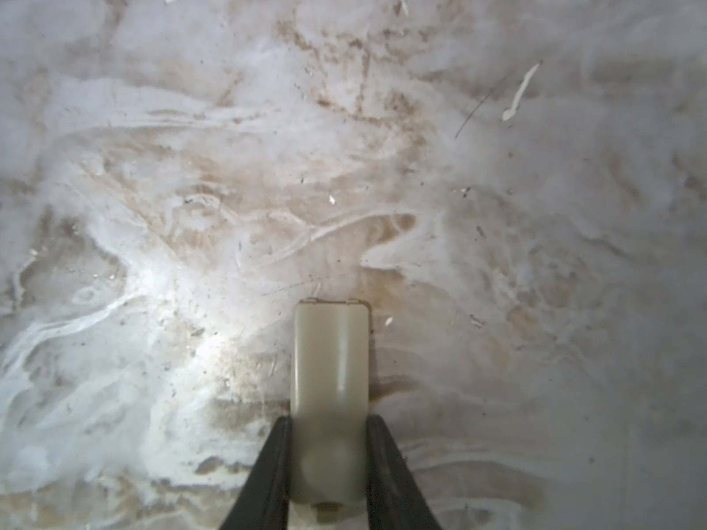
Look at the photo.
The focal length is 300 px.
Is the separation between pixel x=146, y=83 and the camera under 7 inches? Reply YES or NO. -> YES
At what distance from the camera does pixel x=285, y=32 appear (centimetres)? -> roughly 8.9 centimetres
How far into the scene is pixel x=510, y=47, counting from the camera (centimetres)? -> roughly 9.4 centimetres
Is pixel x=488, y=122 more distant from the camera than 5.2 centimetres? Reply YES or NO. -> YES
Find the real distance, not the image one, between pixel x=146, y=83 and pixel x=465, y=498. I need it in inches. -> roughly 6.3 inches
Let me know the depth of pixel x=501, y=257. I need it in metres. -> roughly 0.098 metres
